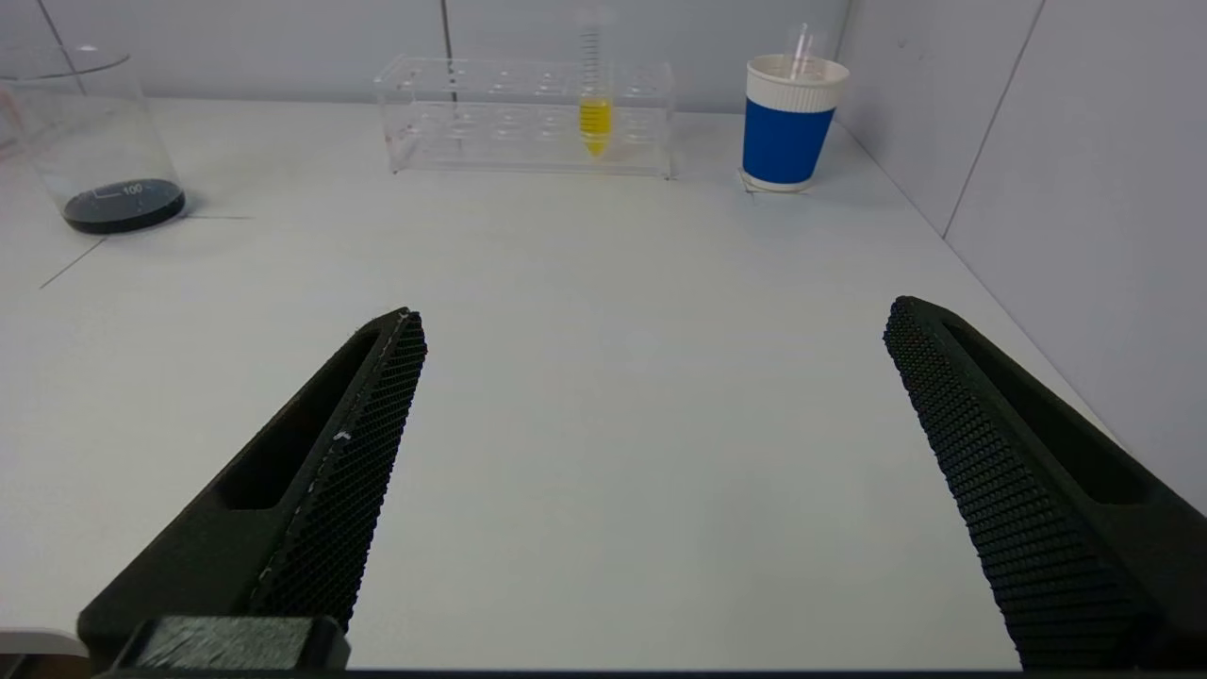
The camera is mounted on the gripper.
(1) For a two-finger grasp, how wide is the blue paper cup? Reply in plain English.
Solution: About 6.3 centimetres.
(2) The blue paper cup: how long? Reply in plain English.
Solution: Maybe 9.0 centimetres.
